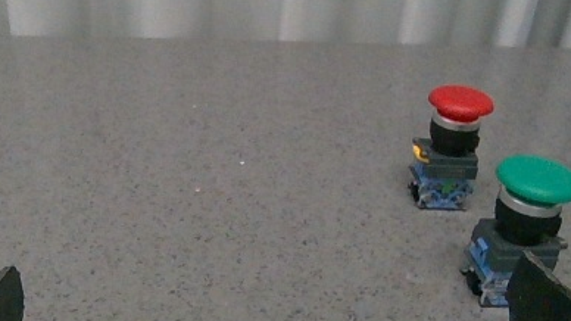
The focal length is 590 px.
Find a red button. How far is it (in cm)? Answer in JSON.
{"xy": [461, 103], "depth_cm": 35.1}
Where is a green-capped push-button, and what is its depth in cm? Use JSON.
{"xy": [543, 181], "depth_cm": 27.9}
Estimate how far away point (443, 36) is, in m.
0.694
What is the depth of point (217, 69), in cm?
60.9
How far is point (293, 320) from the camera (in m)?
0.300
